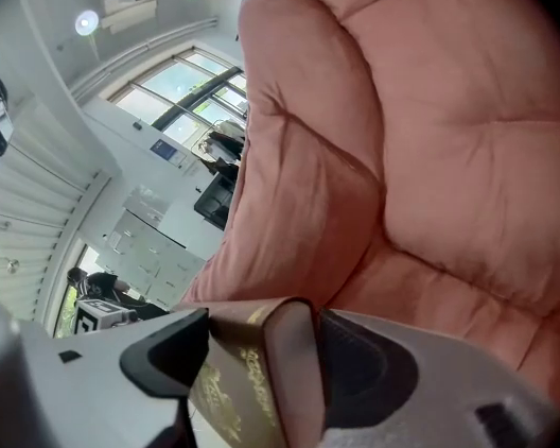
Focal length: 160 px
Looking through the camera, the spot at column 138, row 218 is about 1.7 metres away.
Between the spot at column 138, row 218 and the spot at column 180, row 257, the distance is 0.8 metres.
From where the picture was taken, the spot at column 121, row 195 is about 1.8 metres away.
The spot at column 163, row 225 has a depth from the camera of 1.9 metres.
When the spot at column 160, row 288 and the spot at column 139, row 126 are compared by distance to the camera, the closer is the spot at column 160, row 288.
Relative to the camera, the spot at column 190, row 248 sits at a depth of 2.0 metres.
